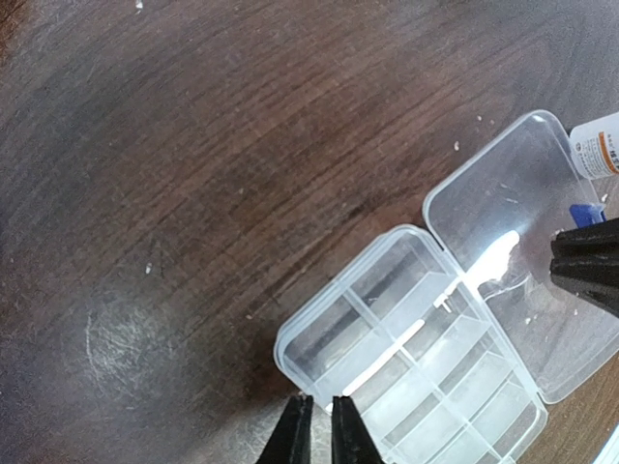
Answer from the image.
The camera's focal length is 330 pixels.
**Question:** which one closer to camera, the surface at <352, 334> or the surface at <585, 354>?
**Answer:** the surface at <352, 334>

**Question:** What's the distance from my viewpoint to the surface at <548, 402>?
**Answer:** 13.9 cm

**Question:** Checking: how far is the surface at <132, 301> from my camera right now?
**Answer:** 10.1 cm

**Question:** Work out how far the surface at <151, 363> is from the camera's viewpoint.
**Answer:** 10.2 cm

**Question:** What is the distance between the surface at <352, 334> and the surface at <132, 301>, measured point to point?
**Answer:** 8.0 cm

